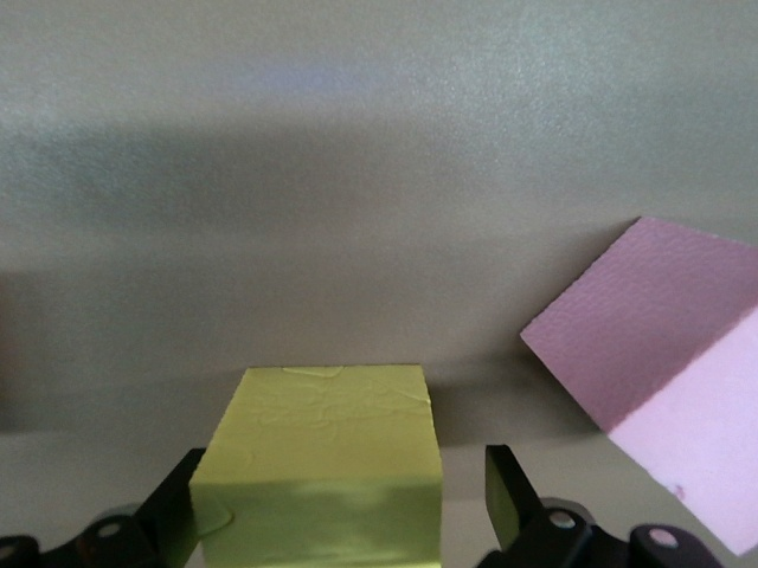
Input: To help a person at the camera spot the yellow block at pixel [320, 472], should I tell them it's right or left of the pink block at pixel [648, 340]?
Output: left
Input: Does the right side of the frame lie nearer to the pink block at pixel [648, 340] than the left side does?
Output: yes
